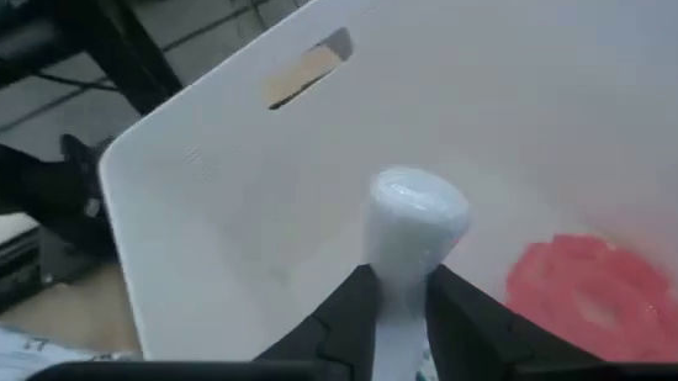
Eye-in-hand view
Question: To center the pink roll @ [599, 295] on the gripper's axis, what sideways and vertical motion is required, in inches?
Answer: 6.3 inches to the right, 4.0 inches down

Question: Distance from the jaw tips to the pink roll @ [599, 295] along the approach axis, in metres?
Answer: ~0.152 metres

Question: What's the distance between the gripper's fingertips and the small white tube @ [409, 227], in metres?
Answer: ~0.015 metres

